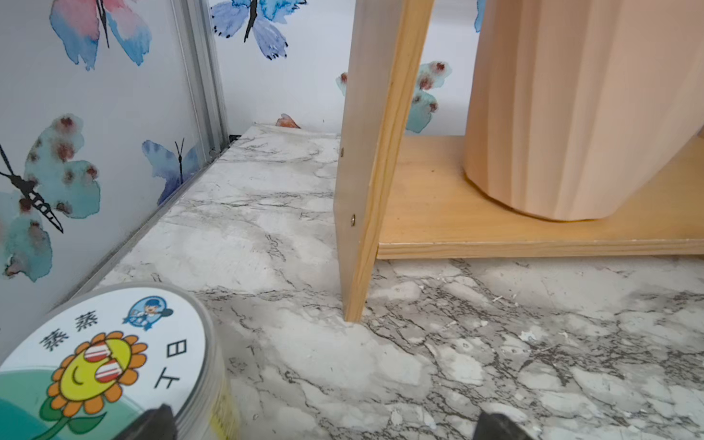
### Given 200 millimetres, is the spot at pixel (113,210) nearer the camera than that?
no

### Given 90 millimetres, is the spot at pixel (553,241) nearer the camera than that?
no

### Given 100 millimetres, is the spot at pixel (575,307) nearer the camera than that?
no

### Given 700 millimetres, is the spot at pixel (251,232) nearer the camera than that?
yes

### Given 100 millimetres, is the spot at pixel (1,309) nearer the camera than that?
no

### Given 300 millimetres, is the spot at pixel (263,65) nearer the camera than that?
no

